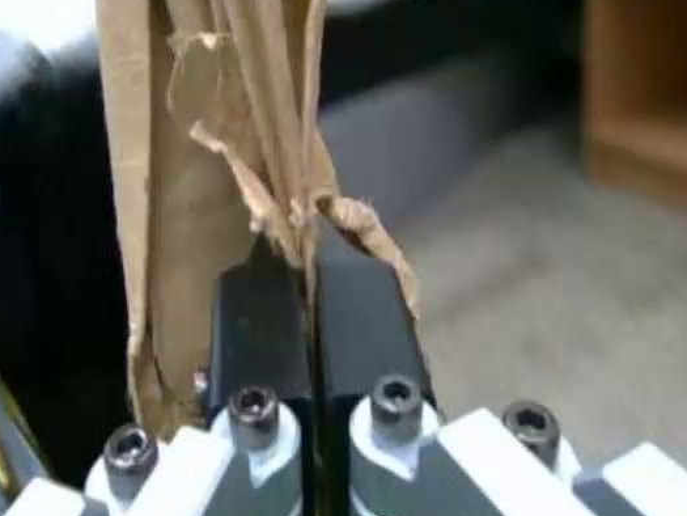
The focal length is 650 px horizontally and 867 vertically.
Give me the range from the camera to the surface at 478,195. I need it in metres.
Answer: 1.106 metres
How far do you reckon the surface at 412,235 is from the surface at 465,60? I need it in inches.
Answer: 10.0 inches
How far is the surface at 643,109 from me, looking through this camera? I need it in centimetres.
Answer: 111.3 centimetres
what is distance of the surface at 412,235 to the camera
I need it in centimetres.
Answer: 103.0 centimetres
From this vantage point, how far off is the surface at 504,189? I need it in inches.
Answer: 43.8 inches
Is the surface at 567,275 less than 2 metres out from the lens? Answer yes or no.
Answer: yes
